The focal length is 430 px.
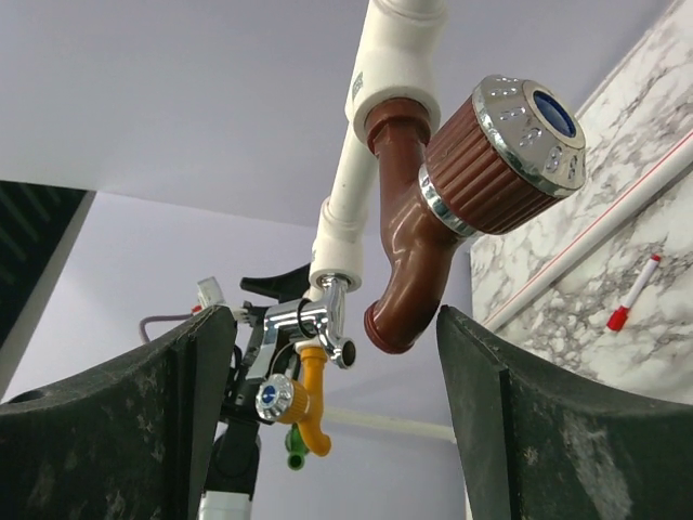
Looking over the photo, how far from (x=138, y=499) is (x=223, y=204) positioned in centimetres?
98.5

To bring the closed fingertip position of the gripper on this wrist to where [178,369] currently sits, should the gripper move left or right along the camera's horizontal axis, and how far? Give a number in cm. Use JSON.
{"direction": "left", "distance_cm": 3.6}

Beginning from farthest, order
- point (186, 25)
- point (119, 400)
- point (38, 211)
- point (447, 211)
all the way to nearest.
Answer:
point (38, 211) → point (186, 25) → point (447, 211) → point (119, 400)

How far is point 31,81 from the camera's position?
734 millimetres

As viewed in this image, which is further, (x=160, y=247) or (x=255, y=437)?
(x=160, y=247)

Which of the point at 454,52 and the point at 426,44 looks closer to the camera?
the point at 426,44

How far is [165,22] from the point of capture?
0.621 metres

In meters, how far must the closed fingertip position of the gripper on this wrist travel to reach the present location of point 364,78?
0.100

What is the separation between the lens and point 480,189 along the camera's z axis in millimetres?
108

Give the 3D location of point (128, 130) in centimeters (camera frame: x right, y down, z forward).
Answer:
(-43.4, -25.9, 82.3)

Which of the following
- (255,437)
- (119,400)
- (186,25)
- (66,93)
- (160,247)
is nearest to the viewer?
(119,400)

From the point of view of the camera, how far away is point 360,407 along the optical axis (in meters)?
0.883

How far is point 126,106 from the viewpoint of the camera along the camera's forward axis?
0.771 metres

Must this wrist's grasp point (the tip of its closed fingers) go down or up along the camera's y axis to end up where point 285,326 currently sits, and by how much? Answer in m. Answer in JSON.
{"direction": "down", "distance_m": 0.025}

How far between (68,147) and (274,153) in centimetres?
43.8

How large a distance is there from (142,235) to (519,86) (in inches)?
39.71

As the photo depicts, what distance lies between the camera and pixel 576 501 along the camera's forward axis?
62 mm

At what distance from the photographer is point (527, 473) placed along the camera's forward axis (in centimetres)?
7.3

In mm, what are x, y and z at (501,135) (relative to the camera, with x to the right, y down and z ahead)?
(36, -30, 100)

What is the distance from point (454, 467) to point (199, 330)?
88.2 centimetres

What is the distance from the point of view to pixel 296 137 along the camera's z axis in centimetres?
80.8

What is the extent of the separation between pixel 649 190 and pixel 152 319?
87.0 cm

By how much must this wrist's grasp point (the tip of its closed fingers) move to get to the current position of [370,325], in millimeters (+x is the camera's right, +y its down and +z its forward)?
(13, 1, -8)

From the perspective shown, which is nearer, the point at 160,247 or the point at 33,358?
the point at 33,358

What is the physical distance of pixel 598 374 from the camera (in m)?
0.548

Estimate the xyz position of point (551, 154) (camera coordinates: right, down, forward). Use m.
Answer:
(0.048, -0.026, 0.100)

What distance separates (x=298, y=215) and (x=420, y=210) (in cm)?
92.2
